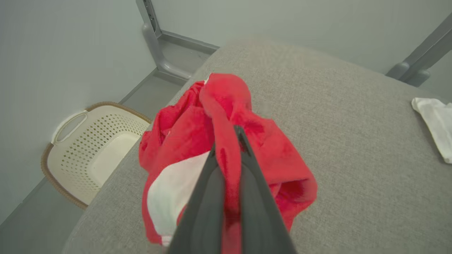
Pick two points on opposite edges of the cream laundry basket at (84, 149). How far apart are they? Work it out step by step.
Physical size: about 27.9 cm
Endpoints: (56, 188), (119, 105)
Size in pixels = sqrt((119 - 56)^2 + (188 - 105)^2) = 104 px
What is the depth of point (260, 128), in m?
0.130
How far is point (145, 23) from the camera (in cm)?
56.3
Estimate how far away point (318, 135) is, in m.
0.223
